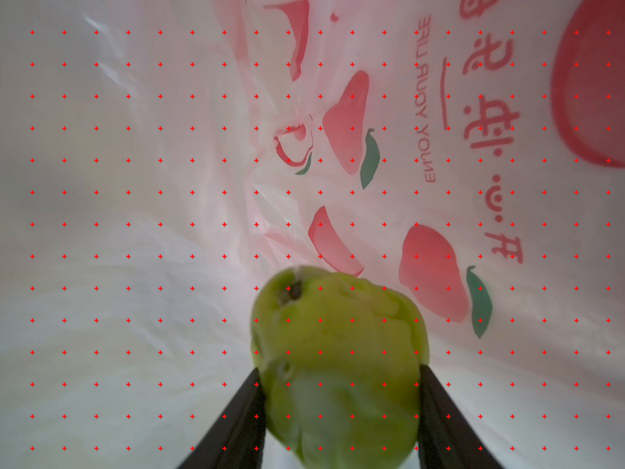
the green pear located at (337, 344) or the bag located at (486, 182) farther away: The bag
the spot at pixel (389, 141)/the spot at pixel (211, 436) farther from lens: The spot at pixel (389, 141)
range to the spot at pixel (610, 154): 6.9cm
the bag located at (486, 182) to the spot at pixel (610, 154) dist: 3.7cm
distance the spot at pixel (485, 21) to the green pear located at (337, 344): 11.1cm
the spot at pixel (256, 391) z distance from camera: 8.3cm
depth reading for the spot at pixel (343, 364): 7.6cm
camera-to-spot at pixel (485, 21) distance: 8.4cm
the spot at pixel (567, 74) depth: 7.1cm
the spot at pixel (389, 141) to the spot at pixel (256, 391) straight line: 12.5cm
